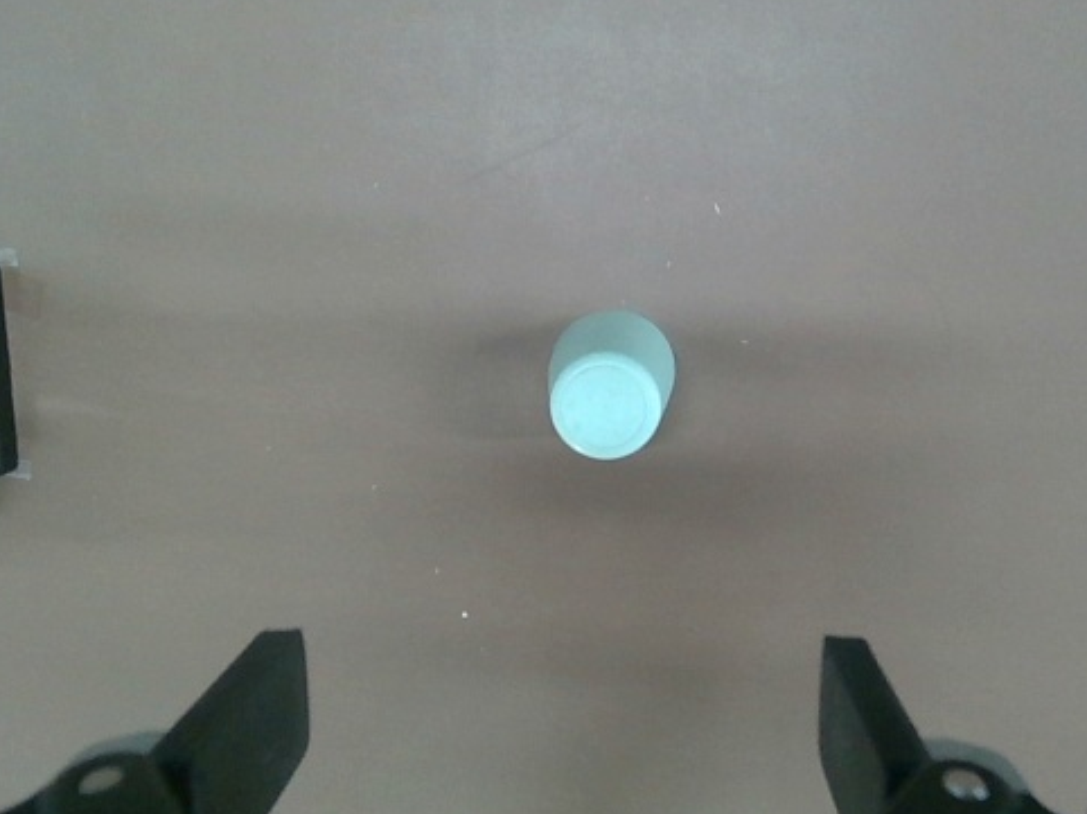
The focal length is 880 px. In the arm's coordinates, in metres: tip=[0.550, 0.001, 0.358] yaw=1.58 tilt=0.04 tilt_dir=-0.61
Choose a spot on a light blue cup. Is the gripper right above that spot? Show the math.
Light blue cup: at (612, 364)
Where the gripper would land: (617, 375)
Offset right in the picture ≈ -0.003 m
Offset up in the picture ≈ 0.005 m
Picture right, in the arm's axes = (cos(yaw), sin(yaw)) = (cos(1.58), sin(1.58)) = (-0.009, 1.000)
Picture up, in the arm's axes = (-sin(yaw), cos(yaw)) = (-1.000, -0.009)
Move = offset right × picture right + offset up × picture up = -0.003 × (-0.009, 1.000) + 0.005 × (-1.000, -0.009) = (-0.005, -0.003) m
New position = tip + move = (0.550, 0.001) + (-0.005, -0.003) = (0.545, -0.002) m
Length of the move = √((-0.005)² + (-0.003)²) = 0.006 m
Lined up (within 0.02 m)? 0.006 < 0.02, so yes
